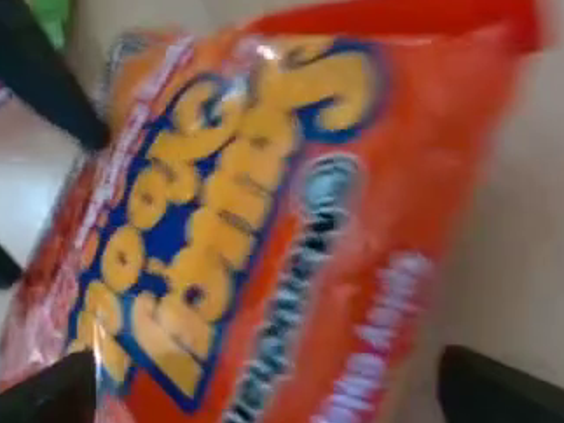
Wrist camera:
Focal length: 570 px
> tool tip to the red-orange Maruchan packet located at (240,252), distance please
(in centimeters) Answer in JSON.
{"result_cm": 3}
